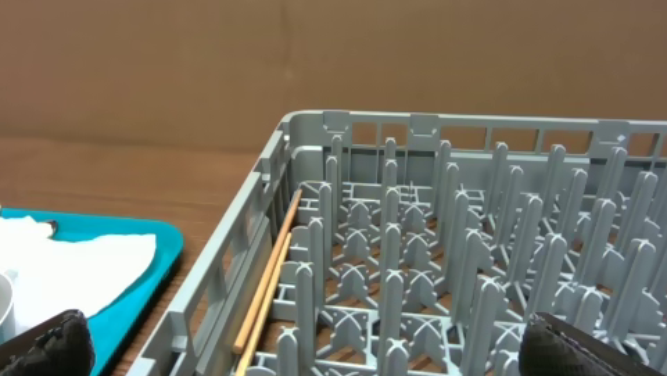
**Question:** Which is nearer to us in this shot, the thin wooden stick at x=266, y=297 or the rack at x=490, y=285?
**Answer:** the rack

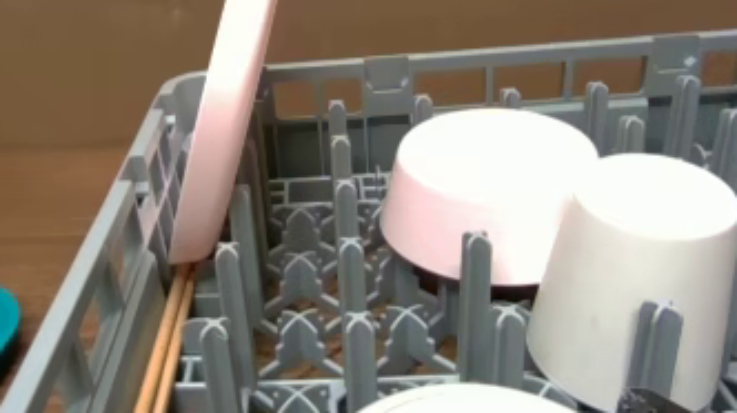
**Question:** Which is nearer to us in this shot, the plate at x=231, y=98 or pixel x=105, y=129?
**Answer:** the plate at x=231, y=98

